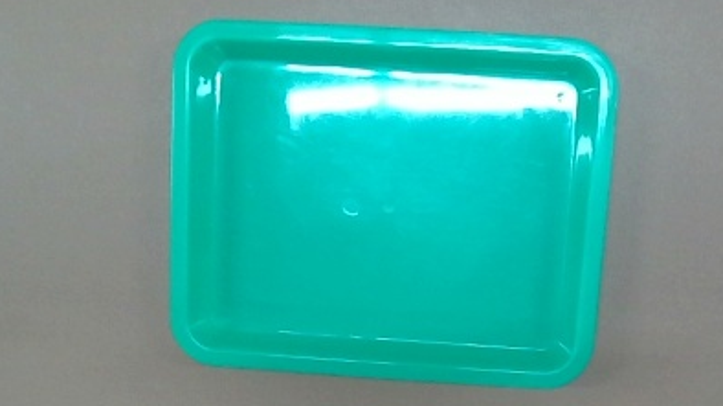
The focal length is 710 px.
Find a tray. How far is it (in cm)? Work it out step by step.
Position in the image: (389, 191)
Edge pixels: (173, 187), (605, 217)
Apparent size = √((605 - 173)² + (217 - 187)²) = 433 px
True size ≈ 32.9 cm
Depth = focal length × true size / apparent size = 710 × 32.9 / 433 = 53.9 cm
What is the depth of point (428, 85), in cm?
55.2
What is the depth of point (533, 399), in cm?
58.5
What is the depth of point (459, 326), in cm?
57.8
